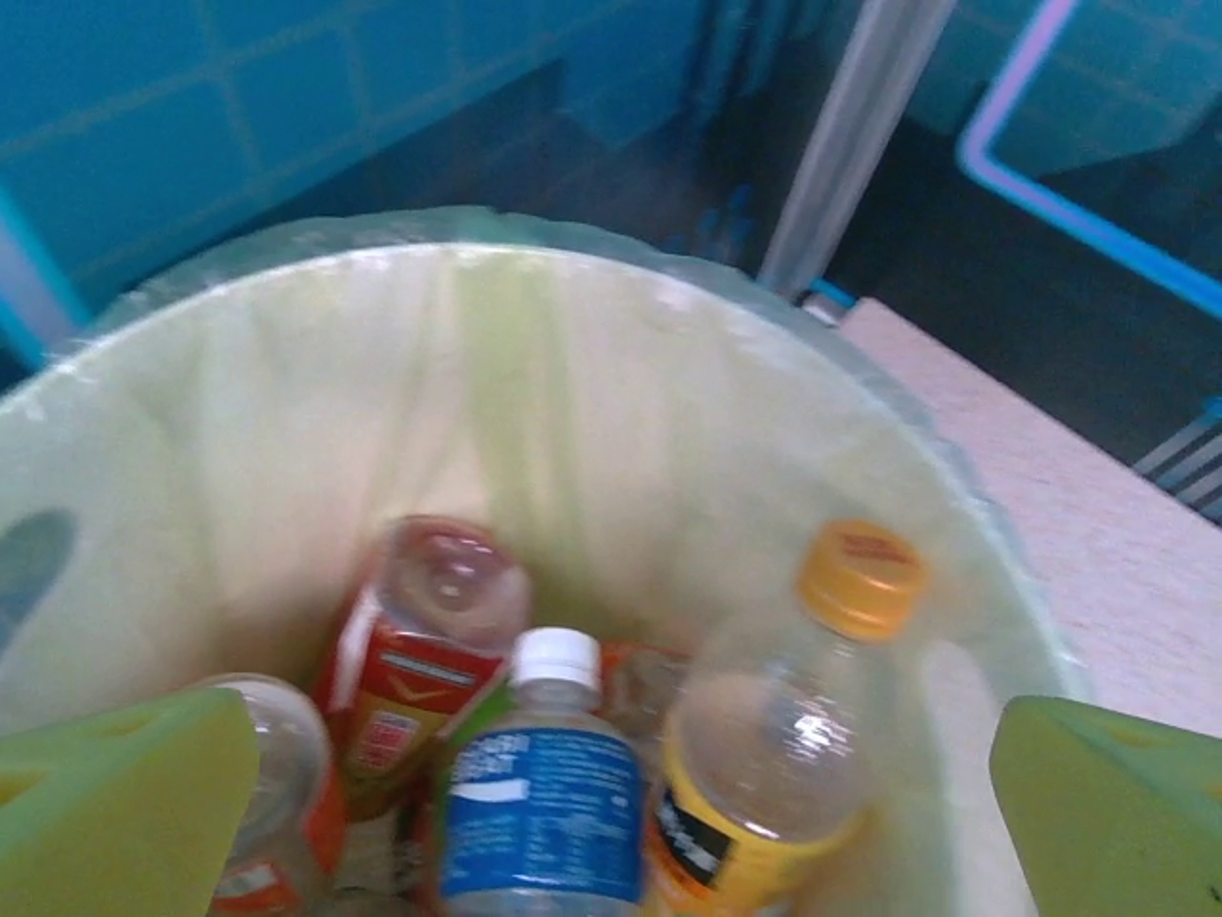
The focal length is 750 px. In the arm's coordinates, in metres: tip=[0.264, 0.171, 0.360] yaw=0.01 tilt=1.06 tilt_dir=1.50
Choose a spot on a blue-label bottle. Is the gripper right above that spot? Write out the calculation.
Blue-label bottle: pixel (545, 812)
Where the gripper would land: (549, 849)
Error right in the picture: about -0.002 m
Error up in the picture: about 0.010 m
Picture right, in the arm's axes = (cos(yaw), sin(yaw)) = (cos(0.01), sin(0.01)) = (1.000, 0.010)
Picture up, in the arm's axes = (-sin(yaw), cos(yaw)) = (-0.010, 1.000)
Move = error right * picture right + error up * picture up = -0.002 * (1.000, 0.010) + 0.010 * (-0.010, 1.000) = (-0.002, 0.010) m
New position = tip + move = (0.264, 0.171) + (-0.002, 0.010) = (0.262, 0.181) m
Distance to move = sqrt((-0.002)^2 + 0.010^2) = 0.010 m
Lined up (within 0.02 m)? 0.010 < 0.02, so yes
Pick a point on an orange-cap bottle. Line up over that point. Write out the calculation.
Orange-cap bottle: pixel (774, 746)
Where the gripper would land: (549, 849)
Error right in the picture: about 0.061 m
Error up in the picture: about 0.025 m
Picture right, in the arm's axes = (cos(yaw), sin(yaw)) = (cos(0.01), sin(0.01)) = (1.000, 0.010)
Picture up, in the arm's axes = (-sin(yaw), cos(yaw)) = (-0.010, 1.000)
Move = error right * picture right + error up * picture up = 0.061 * (1.000, 0.010) + 0.025 * (-0.010, 1.000) = (0.061, 0.026) m
New position = tip + move = (0.264, 0.171) + (0.061, 0.026) = (0.325, 0.197) m
Distance to move = sqrt(0.061^2 + 0.026^2) = 0.066 m
Lined up to begin with (within 0.02 m)? 0.066 >= 0.02, so no
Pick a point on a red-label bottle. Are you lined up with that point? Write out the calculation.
Red-label bottle: pixel (411, 660)
Where the gripper would land: (549, 849)
Error right in the picture: about -0.053 m
Error up in the picture: about 0.068 m
Picture right, in the arm's axes = (cos(yaw), sin(yaw)) = (cos(0.01), sin(0.01)) = (1.000, 0.010)
Picture up, in the arm's axes = (-sin(yaw), cos(yaw)) = (-0.010, 1.000)
Move = error right * picture right + error up * picture up = -0.053 * (1.000, 0.010) + 0.068 * (-0.010, 1.000) = (-0.054, 0.067) m
New position = tip + move = (0.264, 0.171) + (-0.054, 0.067) = (0.210, 0.238) m
Distance to move = sqrt((-0.054)^2 + 0.067^2) = 0.086 m
Lined up (within 0.02 m)? 0.086 >= 0.02, so no
